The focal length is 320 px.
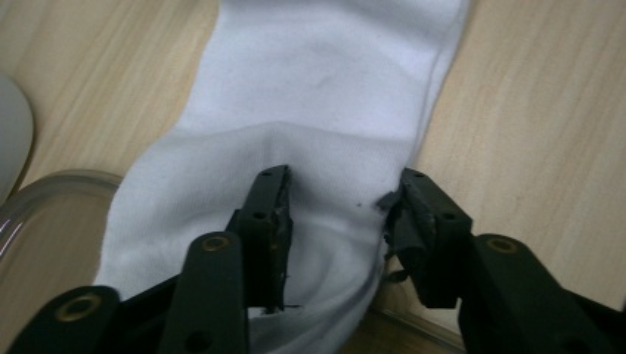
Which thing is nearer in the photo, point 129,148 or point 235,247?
point 235,247

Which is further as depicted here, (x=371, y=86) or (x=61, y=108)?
(x=61, y=108)

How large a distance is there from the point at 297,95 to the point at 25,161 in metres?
0.11

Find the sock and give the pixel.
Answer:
(332, 89)

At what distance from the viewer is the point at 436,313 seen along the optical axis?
105 millimetres

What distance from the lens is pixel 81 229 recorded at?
11.6cm

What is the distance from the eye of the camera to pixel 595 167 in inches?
4.30

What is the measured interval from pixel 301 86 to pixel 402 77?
31 mm

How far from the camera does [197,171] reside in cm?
9.4

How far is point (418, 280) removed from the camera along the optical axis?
0.238 feet

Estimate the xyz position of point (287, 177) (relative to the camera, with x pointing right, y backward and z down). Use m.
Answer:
(-0.007, -0.092, 0.000)

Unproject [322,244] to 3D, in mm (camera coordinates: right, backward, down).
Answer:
(3, -93, 19)

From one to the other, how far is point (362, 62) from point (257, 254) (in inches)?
2.65

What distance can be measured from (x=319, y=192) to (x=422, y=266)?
3.6 centimetres

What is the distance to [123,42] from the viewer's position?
12.5 centimetres

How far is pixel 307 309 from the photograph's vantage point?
0.286 ft

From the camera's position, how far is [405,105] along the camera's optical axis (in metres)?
0.10

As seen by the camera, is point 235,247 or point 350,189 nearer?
point 235,247
